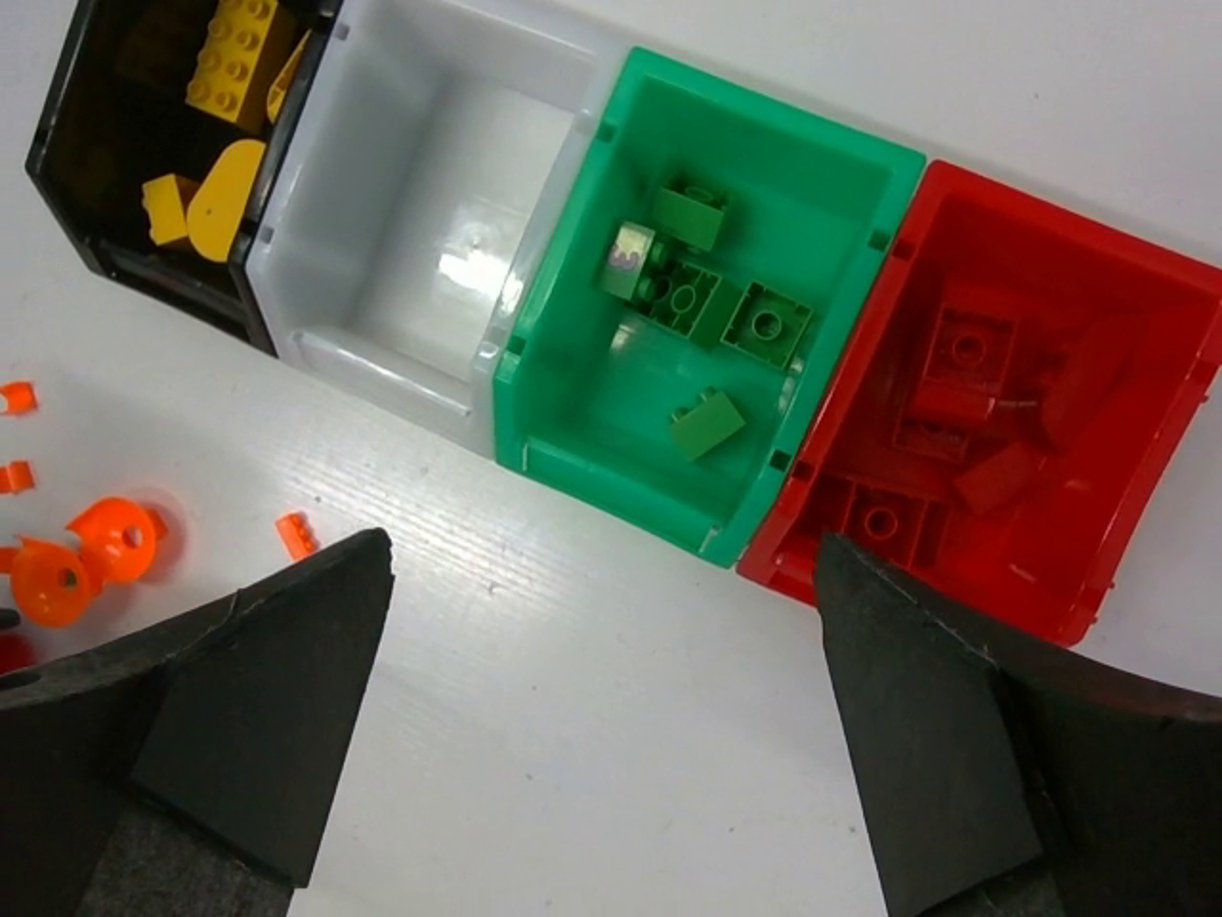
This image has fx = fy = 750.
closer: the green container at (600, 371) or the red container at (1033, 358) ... The red container
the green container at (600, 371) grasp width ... 0.12 metres
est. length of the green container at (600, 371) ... 0.18 metres
